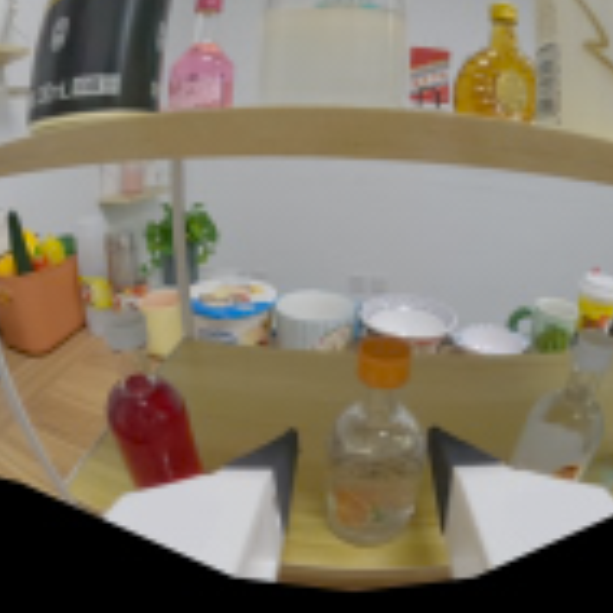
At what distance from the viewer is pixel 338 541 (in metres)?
0.149

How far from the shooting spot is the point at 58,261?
56.1 cm

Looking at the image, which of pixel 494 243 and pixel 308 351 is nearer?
pixel 308 351

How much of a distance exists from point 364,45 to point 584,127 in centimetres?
6.9

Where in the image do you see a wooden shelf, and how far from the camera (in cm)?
(390, 140), 6.9 cm

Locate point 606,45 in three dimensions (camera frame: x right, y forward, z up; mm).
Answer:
(85, 61, 73)

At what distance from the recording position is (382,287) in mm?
2005

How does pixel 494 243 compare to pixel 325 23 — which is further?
pixel 494 243

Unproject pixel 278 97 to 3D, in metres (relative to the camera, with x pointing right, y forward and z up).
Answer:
(-0.009, 0.088, 0.054)

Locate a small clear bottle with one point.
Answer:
[373, 464]

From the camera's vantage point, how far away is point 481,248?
6.050 feet

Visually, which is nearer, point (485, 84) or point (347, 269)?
point (485, 84)

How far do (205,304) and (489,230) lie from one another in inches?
68.11

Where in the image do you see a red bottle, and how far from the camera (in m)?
(153, 429), 0.142 m

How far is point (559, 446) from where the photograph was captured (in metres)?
0.121

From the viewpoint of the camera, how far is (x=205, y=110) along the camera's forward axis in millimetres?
71

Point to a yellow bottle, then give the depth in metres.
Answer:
(498,71), 0.158 metres

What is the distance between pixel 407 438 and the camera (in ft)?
0.408

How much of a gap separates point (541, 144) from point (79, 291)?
2.431ft

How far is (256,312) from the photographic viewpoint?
535mm

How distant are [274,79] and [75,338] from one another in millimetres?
706
